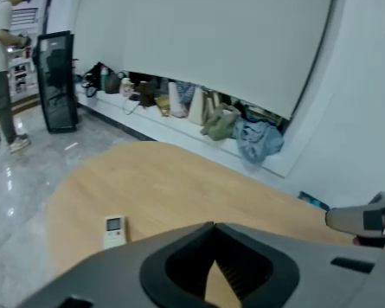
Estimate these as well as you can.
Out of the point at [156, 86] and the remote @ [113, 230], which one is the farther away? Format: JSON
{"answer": "point at [156, 86]"}
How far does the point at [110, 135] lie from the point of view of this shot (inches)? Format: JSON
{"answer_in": 54.6}
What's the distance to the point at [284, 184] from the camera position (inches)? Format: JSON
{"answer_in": 30.7}
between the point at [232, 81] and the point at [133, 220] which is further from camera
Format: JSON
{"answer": "point at [232, 81]"}
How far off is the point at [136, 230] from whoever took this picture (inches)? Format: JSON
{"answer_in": 9.6}
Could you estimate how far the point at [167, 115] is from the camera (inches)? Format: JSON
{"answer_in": 39.6}
